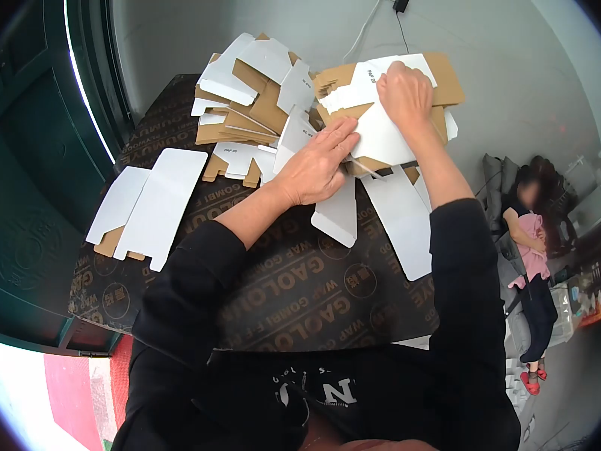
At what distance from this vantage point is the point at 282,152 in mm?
367

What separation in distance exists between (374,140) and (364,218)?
0.540 feet

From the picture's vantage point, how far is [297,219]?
0.419 metres

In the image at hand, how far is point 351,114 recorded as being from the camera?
13.42 inches

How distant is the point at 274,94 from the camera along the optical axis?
0.400 meters

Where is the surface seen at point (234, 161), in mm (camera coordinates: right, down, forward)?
(-133, -128, 438)

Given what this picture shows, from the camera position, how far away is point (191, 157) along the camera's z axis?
1.364 ft

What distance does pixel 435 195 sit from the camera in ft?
0.889

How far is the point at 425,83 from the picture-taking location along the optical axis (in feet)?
0.863

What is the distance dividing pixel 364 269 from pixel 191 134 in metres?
0.479

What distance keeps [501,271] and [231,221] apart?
1.452 meters

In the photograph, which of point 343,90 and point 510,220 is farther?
point 510,220

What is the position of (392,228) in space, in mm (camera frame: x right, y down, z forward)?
(188, 5, 448)

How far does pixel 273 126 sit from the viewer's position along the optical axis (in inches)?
15.60

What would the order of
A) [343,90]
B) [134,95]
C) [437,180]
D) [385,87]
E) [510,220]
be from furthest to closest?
1. [510,220]
2. [134,95]
3. [343,90]
4. [385,87]
5. [437,180]

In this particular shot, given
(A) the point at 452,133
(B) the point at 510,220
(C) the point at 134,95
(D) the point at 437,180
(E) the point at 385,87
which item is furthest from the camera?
(B) the point at 510,220

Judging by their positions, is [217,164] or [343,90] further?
[217,164]

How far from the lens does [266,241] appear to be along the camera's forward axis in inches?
15.28

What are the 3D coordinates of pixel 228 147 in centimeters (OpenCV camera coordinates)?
(-15.3, -16.6, 45.5)

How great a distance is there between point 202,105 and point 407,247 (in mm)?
497

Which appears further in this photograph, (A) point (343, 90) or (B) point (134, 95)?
(B) point (134, 95)

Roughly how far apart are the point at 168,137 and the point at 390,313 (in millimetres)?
604

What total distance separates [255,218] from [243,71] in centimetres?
30.7
